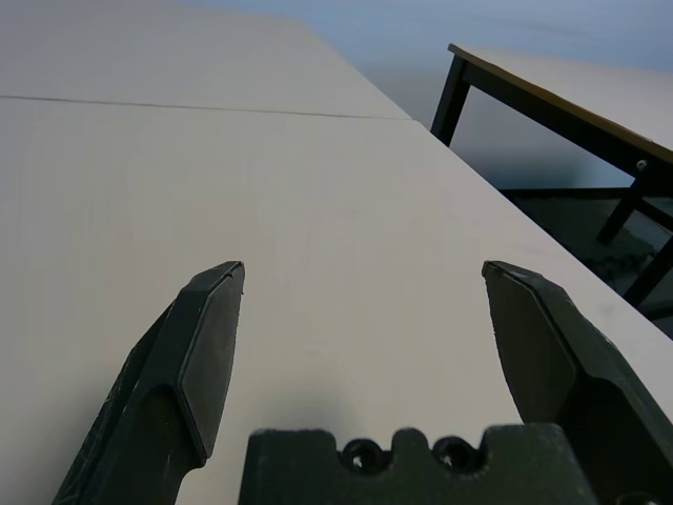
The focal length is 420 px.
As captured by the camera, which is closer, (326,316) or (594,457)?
(594,457)

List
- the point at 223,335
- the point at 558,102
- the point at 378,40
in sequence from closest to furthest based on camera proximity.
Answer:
the point at 223,335
the point at 558,102
the point at 378,40

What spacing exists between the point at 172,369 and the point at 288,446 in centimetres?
2.9

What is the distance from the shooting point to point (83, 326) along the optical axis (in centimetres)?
17.9

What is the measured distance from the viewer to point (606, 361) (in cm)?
7.9

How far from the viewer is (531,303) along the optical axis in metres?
0.098

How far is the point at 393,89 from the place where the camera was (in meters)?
1.584

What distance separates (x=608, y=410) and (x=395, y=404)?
11.0 centimetres

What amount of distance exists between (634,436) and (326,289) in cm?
17.0

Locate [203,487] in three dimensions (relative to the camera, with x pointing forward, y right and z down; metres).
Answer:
(0.137, -0.042, 0.079)

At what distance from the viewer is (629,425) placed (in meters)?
0.070

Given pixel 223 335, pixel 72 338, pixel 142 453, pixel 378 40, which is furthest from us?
pixel 378 40

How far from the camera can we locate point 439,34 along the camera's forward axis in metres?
1.503

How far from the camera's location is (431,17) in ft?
4.784

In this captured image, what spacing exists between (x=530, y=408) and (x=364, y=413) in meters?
0.088

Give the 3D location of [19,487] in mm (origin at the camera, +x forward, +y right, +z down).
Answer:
(126, -95, 73)

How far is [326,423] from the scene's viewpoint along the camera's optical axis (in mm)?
164

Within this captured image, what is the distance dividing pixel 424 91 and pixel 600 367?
5.638ft

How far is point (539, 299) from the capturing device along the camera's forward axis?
0.096m

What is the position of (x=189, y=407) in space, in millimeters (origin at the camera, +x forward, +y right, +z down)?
(77, -26, 29)

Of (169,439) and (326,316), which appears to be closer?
(169,439)

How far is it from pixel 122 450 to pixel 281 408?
108 mm

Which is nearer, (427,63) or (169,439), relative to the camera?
(169,439)
